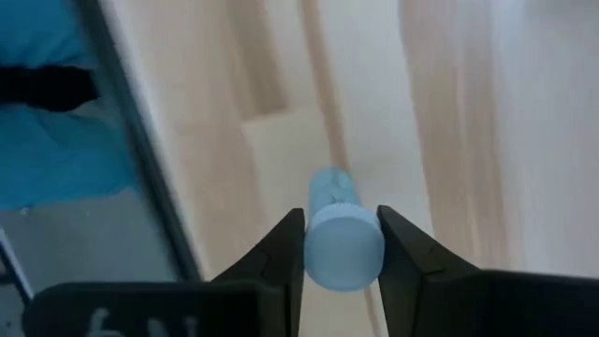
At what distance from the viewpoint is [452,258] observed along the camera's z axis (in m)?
0.069

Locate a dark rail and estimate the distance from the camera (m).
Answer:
[140, 149], 0.176 m

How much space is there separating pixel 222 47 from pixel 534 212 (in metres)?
0.177

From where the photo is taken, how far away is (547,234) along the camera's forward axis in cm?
15.2

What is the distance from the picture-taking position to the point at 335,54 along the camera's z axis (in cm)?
14.6

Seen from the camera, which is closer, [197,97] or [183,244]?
[197,97]

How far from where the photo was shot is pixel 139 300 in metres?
0.036

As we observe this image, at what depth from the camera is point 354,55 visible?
145 millimetres

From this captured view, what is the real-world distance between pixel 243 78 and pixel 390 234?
0.111 metres

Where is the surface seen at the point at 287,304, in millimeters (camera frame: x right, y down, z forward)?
(-3, 29, 66)

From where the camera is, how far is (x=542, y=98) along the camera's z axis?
0.137 m

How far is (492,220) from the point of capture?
155 mm

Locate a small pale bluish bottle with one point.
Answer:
[329,191]

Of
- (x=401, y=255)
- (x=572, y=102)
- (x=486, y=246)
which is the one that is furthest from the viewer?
(x=486, y=246)

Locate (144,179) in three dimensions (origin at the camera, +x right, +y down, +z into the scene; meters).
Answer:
(-0.094, 0.005, 0.181)

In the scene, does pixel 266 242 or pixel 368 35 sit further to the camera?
pixel 368 35

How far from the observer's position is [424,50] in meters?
0.139

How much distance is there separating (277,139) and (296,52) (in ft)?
0.146

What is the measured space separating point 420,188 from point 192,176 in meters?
0.126
